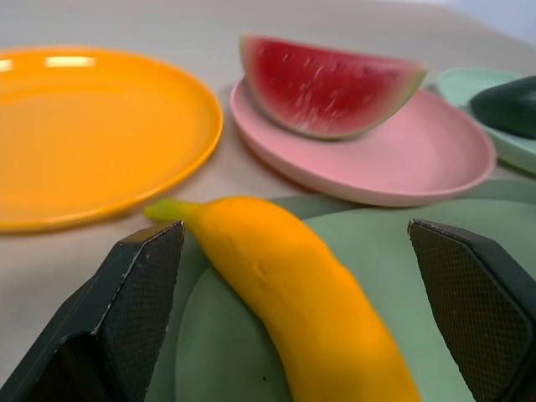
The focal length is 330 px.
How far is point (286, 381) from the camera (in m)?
0.130
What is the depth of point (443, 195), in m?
0.202
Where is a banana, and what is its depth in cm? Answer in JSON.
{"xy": [294, 302], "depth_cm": 12.1}
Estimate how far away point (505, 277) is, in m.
0.064
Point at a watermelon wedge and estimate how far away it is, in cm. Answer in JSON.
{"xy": [327, 84], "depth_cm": 23.6}
